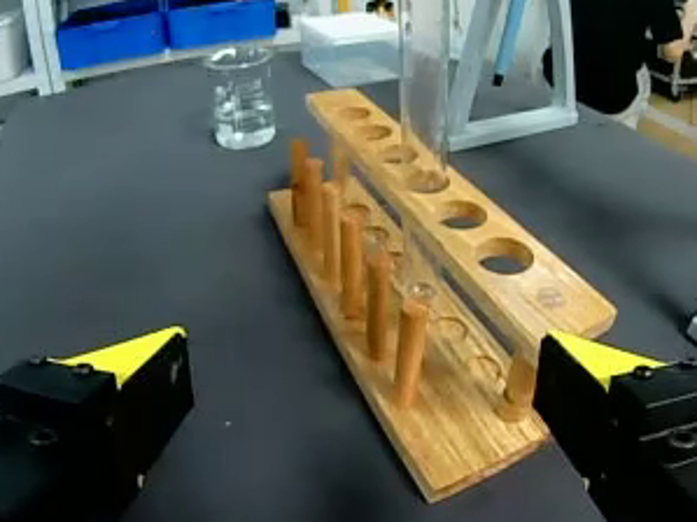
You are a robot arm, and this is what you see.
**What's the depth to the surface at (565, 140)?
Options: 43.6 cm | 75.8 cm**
43.6 cm

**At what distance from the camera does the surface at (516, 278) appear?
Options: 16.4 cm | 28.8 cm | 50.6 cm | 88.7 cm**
16.4 cm

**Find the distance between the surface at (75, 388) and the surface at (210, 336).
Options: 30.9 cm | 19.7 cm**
19.7 cm

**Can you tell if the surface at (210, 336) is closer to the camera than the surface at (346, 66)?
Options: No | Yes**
Yes

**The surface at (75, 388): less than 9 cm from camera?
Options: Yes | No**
Yes

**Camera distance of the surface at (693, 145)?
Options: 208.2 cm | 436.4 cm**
208.2 cm

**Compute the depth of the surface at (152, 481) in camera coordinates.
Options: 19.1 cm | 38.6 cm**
19.1 cm

